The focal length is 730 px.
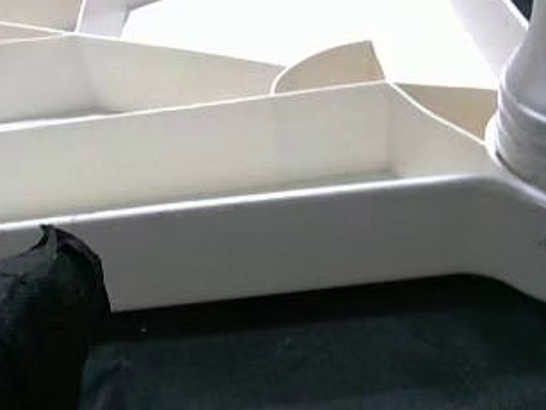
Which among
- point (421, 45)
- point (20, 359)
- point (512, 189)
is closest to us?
point (20, 359)

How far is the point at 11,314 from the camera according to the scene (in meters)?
0.075

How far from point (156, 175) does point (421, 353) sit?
81 millimetres

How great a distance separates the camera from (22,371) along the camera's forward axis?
7.5 centimetres

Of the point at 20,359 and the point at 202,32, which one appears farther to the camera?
the point at 202,32

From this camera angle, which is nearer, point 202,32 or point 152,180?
point 152,180

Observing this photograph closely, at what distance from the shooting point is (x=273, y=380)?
159 mm

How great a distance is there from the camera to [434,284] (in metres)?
0.175

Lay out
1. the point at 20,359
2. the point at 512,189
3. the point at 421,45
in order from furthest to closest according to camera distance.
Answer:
the point at 421,45 → the point at 512,189 → the point at 20,359

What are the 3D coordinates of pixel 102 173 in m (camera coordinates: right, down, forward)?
(-0.043, -0.008, 0.184)

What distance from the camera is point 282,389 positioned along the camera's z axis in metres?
0.157

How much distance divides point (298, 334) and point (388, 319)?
2.1cm

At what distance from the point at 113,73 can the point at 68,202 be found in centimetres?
7.5

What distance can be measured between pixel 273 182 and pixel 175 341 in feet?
0.198

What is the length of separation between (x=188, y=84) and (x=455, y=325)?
0.115 metres

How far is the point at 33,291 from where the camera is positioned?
79mm

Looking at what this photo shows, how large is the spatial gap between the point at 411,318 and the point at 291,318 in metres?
0.028

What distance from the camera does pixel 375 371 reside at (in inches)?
6.24

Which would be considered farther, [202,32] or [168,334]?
[202,32]

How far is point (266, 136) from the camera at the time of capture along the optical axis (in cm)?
19.7

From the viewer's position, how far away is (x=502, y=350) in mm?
158

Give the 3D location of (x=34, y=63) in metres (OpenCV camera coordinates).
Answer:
(-0.082, -0.049, 0.247)

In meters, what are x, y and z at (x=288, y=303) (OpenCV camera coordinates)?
(0.004, 0.024, 0.177)
